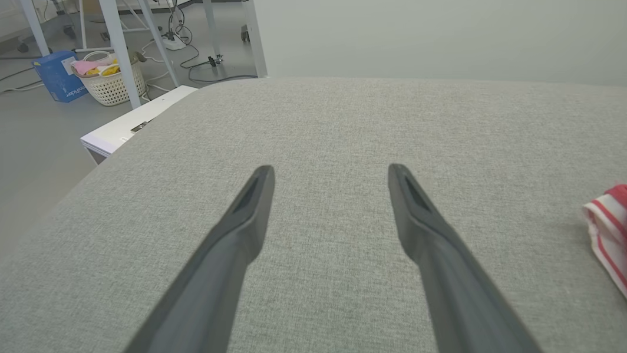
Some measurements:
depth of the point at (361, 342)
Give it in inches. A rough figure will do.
6
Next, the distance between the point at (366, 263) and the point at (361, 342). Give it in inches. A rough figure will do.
2
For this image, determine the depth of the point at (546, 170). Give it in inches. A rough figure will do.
9
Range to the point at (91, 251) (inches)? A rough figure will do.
9
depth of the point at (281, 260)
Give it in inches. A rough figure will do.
8
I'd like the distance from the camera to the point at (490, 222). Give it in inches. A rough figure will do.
8
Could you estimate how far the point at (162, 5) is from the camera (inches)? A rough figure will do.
88
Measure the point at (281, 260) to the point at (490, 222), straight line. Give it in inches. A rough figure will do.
6
